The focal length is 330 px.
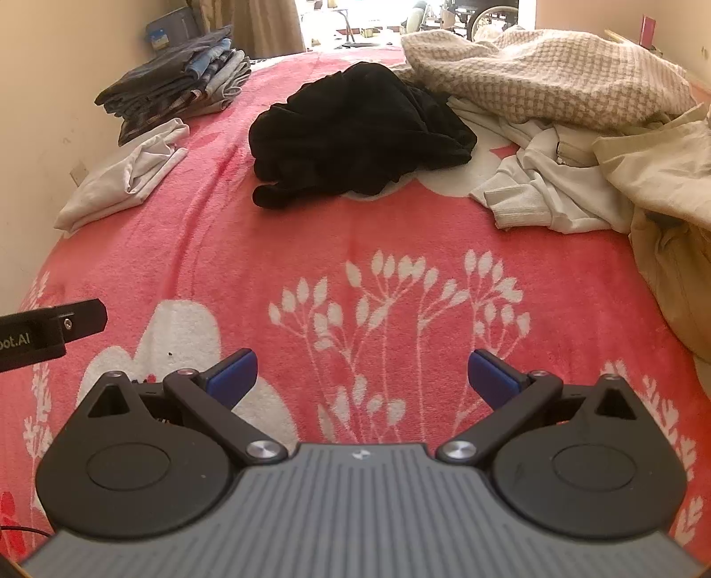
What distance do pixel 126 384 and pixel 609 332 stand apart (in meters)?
0.281

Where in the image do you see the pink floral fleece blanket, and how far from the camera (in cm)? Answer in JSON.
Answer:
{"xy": [266, 231], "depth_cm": 29.7}

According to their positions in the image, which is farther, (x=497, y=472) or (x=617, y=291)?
(x=617, y=291)

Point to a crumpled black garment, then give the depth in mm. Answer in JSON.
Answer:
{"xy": [355, 133], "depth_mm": 288}

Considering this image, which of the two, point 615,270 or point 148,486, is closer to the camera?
point 148,486

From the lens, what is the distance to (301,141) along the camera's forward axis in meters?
0.296

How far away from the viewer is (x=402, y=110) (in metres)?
0.279

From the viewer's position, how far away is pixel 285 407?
0.635 ft

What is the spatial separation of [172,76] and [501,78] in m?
0.491

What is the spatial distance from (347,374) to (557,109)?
351 mm

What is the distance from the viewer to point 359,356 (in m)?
0.212

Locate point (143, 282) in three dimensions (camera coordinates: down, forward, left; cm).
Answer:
(-0.2, 27.6, 21.6)

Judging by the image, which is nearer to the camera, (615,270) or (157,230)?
(615,270)

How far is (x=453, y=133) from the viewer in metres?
0.335

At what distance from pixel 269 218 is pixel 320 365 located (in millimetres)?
166

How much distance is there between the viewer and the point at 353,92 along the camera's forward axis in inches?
10.97

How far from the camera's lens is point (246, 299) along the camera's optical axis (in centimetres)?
25.0

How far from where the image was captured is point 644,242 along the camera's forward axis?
219mm

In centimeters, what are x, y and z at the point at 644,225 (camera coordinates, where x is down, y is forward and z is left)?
(-5.4, 21.8, -25.9)
